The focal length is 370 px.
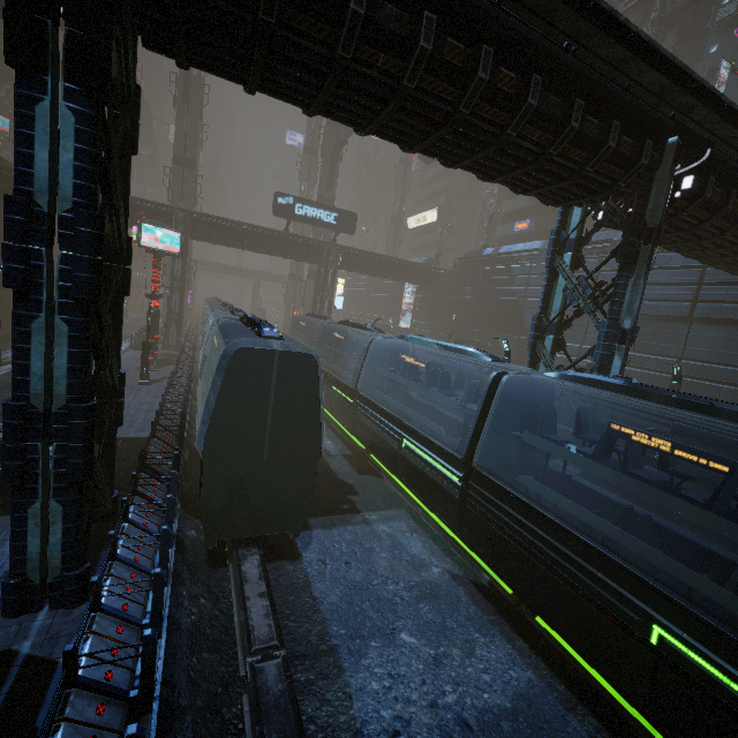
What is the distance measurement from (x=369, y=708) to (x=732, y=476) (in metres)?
7.07

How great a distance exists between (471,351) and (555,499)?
17.7 feet

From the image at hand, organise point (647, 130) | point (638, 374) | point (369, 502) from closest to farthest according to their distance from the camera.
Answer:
1. point (647, 130)
2. point (369, 502)
3. point (638, 374)

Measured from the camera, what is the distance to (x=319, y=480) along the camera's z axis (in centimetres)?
1506

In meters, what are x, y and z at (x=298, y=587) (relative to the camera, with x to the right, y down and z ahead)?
(-1.76, 5.44, 9.18)

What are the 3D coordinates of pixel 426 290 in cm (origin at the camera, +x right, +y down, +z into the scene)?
(692, -957, 4472)

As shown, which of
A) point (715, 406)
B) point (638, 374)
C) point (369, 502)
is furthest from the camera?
point (638, 374)

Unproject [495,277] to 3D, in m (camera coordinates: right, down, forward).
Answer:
(11.76, -8.54, 34.38)

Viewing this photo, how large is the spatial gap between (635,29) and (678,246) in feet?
31.8

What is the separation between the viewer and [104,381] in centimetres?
797

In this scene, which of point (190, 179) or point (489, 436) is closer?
point (489, 436)

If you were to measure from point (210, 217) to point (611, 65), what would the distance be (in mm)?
31537

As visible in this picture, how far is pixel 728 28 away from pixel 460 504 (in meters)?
45.8

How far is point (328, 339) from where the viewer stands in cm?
2494

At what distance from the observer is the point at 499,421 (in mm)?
9961

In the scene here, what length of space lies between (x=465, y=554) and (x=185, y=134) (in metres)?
46.0

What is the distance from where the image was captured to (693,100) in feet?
29.5

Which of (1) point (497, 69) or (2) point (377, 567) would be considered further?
(2) point (377, 567)

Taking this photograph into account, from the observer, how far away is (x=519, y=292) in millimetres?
31531

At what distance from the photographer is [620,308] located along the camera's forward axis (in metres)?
10.9

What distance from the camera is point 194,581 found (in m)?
8.31

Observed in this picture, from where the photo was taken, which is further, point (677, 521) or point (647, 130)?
point (647, 130)

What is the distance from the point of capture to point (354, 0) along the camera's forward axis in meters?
6.00
